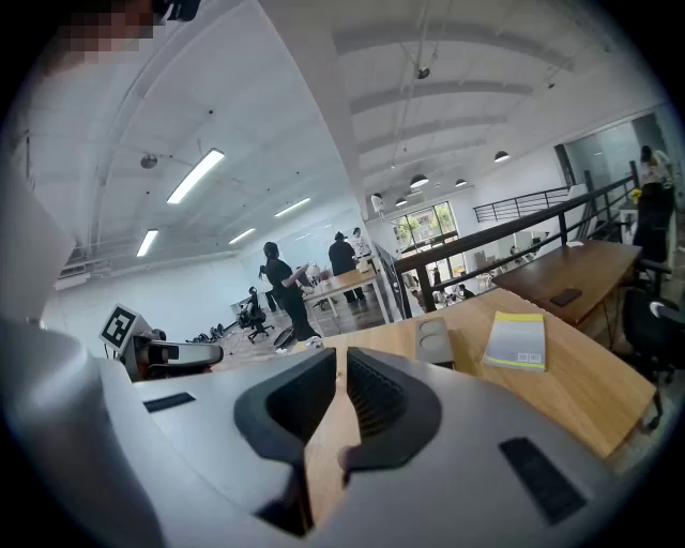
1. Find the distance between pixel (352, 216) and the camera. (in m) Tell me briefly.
About 5.20 m.
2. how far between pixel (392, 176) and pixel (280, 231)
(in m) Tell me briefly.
Approximately 4.34 m.
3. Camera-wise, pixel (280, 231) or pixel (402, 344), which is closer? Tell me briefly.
Looks like pixel (402, 344).
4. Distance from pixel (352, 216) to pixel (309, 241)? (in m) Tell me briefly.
approx 1.67 m
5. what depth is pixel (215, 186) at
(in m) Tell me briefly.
Roughly 2.81 m from the viewpoint.
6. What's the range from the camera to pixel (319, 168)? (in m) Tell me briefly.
Pixel (319, 168) sits about 3.96 m away.
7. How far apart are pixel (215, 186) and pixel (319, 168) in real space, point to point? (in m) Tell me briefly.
Roughly 2.64 m.
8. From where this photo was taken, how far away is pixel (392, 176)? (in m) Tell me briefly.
The camera is 4.94 m from pixel (392, 176).
